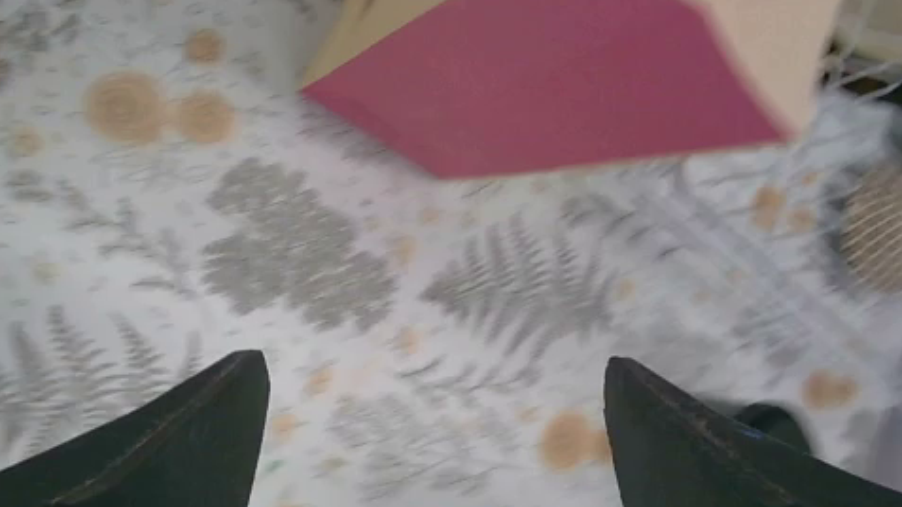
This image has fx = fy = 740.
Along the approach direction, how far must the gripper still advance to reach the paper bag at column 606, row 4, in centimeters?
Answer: 12.5 cm along the approach axis.
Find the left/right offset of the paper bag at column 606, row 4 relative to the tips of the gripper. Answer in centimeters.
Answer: Looks like 5.1 cm right.
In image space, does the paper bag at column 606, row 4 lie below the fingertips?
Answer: No.
